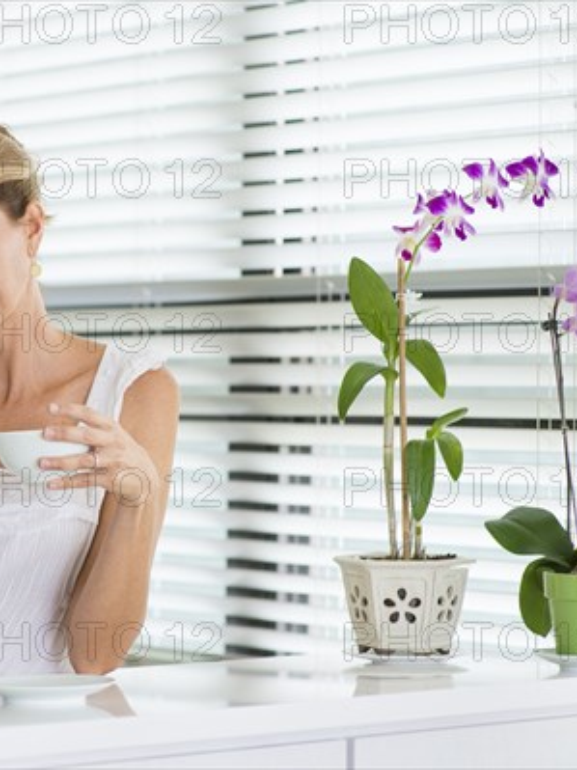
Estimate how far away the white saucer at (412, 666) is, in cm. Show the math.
Endpoints: (359, 666), (466, 666)
Real size ≈ 13.4 cm
Size in the image = 466 - 359 = 107 px
Focal length ≈ 2720 px
Depth = focal length * real size / size in the image = 2720 * 13.4 / 107 = 340.6 cm
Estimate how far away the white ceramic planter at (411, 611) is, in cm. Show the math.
Endpoints: (333, 560), (471, 560)
Real size ≈ 17.3 cm
Size in the image = 471 - 333 = 138 px
Depth = focal length * real size / size in the image = 2720 * 17.3 / 138 = 341.0 cm
